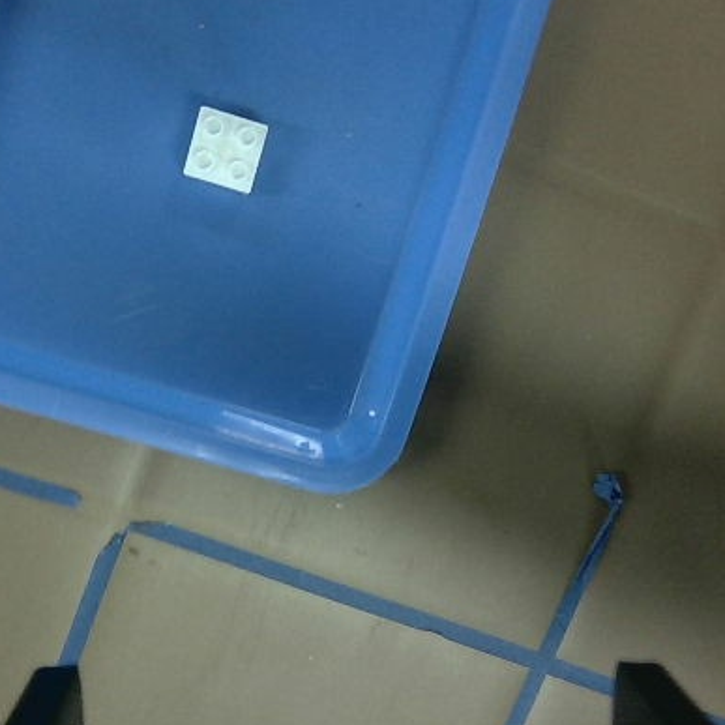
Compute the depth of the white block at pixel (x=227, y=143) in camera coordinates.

0.398 meters

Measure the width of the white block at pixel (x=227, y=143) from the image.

0.032 meters

